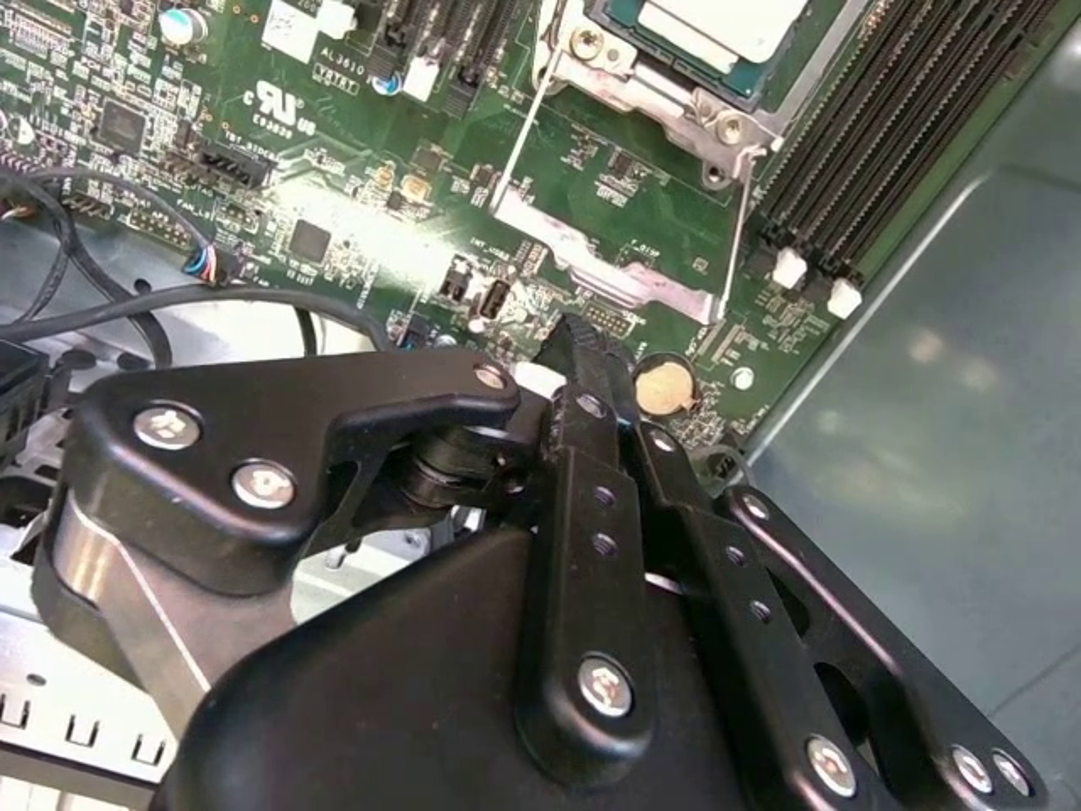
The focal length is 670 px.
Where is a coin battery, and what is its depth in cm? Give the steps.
Position in the image: (664, 384)
Edge pixels: (653, 355), (676, 414)
Size in the image = sqrt((676 - 653)^2 + (414 - 355)^2) = 63 px
Actual size: about 2.2 cm
Depth = focal length * actual size / size in the image = 670 * 2.2 / 63 = 23.4 cm
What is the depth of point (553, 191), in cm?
19.9
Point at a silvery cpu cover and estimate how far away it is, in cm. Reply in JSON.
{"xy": [730, 129], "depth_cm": 18.6}
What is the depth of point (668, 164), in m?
0.20
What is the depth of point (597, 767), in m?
0.06
